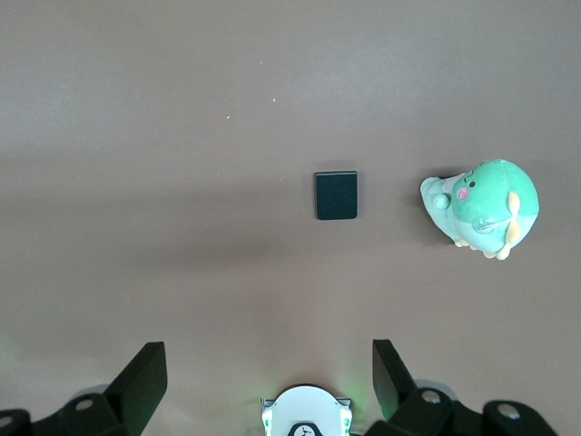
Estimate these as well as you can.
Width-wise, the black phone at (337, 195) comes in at 7.2cm.
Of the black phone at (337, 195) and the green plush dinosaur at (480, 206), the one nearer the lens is the green plush dinosaur.
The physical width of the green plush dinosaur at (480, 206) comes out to 16.0cm.
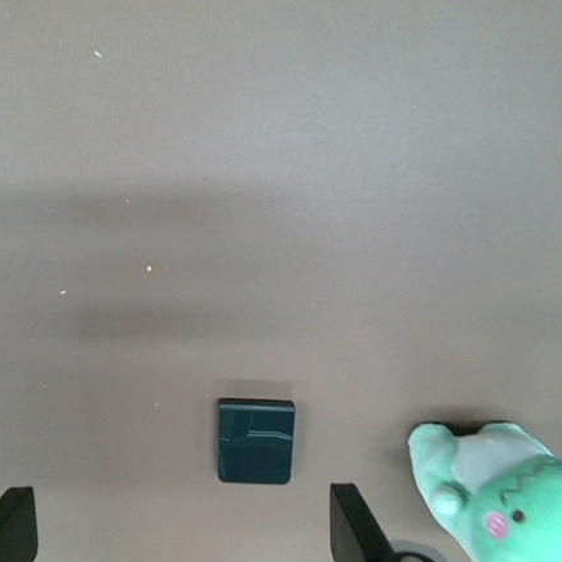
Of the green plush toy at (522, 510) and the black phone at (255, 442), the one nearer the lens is the green plush toy.
